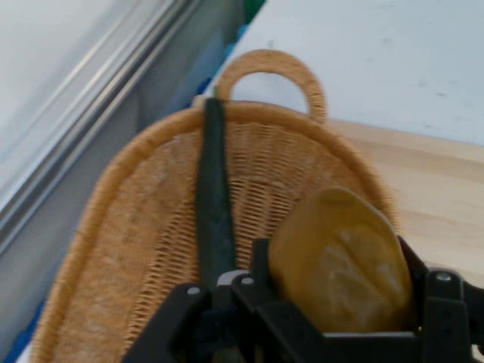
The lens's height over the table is 16.8 inches.
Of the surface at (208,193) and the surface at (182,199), the surface at (208,193) is higher.
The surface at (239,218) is 0.6 inches above the table.
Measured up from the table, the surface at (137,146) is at 3.4 inches.
